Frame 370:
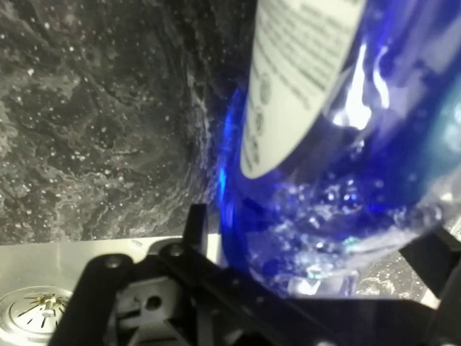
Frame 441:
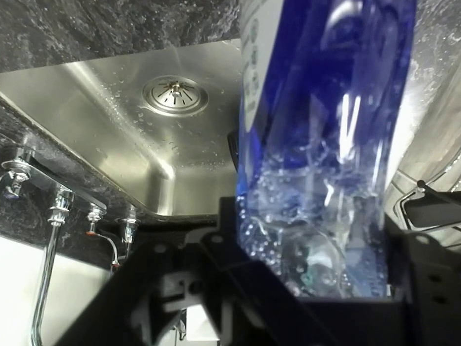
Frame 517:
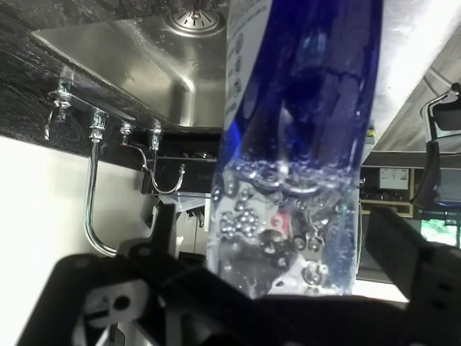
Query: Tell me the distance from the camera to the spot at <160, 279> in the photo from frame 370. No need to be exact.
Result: That's 11 cm.
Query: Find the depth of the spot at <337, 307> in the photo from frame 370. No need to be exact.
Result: Its depth is about 9 cm.
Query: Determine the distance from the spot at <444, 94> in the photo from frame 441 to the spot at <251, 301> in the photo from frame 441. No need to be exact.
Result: Estimated: 201 cm.
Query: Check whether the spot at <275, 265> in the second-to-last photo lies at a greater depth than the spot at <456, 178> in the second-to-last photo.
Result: No
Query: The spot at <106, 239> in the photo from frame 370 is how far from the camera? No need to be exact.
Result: Somewhere near 20 cm.
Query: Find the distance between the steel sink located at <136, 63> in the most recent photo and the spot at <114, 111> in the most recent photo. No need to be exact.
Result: Just about 11 cm.
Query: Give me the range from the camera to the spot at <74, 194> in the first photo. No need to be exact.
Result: About 18 cm.
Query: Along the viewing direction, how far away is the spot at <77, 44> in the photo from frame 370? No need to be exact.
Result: The depth is 14 cm.
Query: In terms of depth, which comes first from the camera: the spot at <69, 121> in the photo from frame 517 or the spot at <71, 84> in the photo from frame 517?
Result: The spot at <71, 84> in the photo from frame 517 is in front.
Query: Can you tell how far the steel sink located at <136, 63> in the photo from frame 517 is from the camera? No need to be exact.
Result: Roughly 69 cm.
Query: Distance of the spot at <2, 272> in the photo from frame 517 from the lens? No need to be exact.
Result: Roughly 56 cm from the viewpoint.
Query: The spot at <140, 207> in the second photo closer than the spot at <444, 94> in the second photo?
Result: Yes
